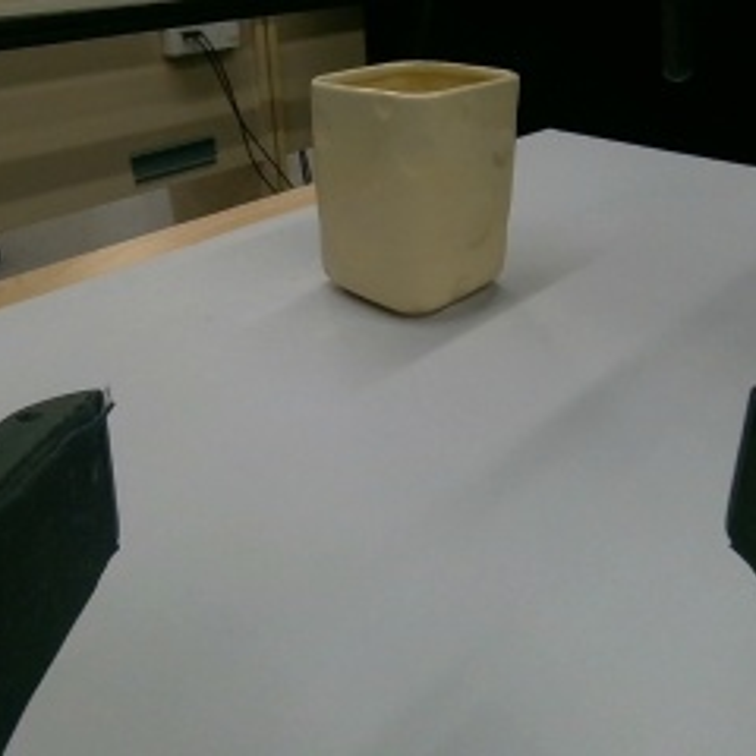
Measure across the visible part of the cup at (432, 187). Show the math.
True span ~ 9.8 cm
Edge pixels: (316, 187), (511, 187)
Span in the image = 511 - 316 = 195 px
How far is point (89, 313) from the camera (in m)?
0.377
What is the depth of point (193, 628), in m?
0.200
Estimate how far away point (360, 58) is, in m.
1.695
